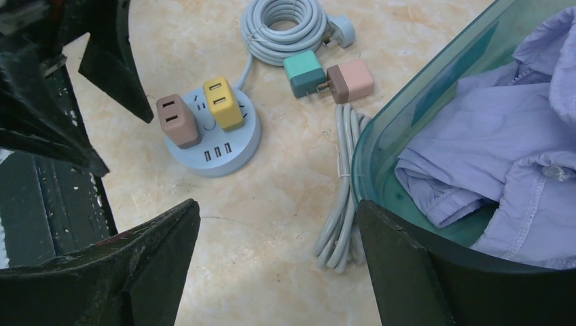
Along the gripper's forward direction, how far do the fingertips have left to the yellow plug at (219, 92)? No need to be exact.
Answer:
16 centimetres
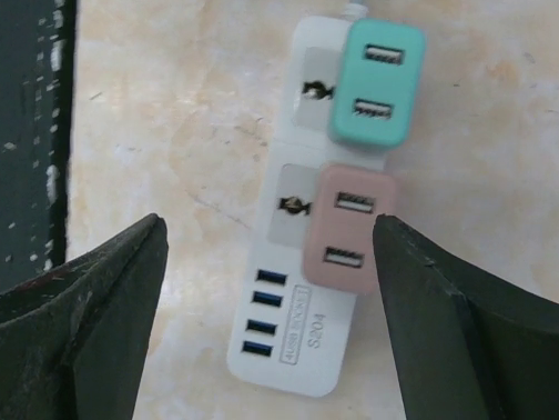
Along the gripper's forward direction, how far do the fingertips have left to the teal plug at (384, 47)? No need to be exact.
Answer:
5 centimetres
